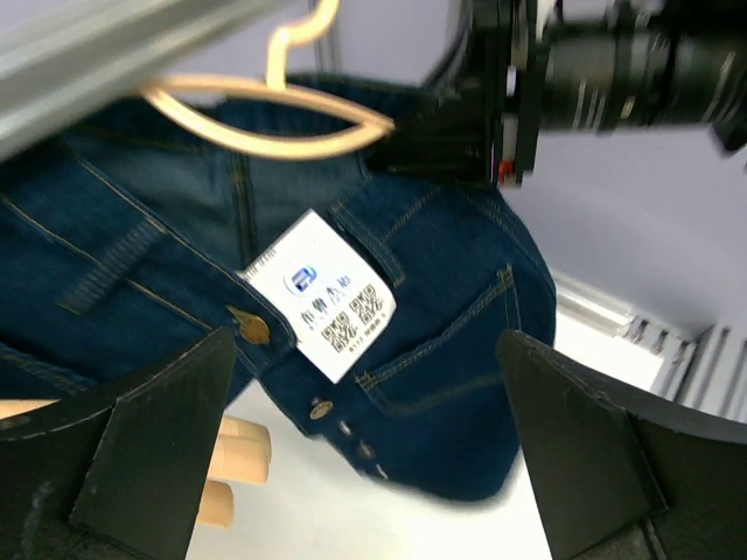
**Question:** Along the direction of approach, how far does the skirt near (455,303) lie ahead of the tips?
**Answer:** 110 mm.

**Question:** Which way is the skirt near (455,303) from the fingertips, left or right, and how far?
**Answer:** 56 mm to the right or so.

